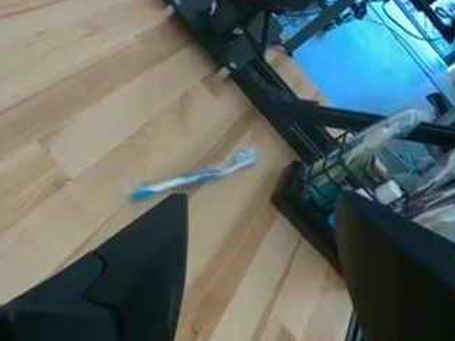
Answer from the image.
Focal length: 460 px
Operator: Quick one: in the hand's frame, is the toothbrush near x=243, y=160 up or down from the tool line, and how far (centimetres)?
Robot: down by 16.2 cm
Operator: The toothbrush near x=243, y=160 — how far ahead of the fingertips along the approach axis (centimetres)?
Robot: 39.3 cm
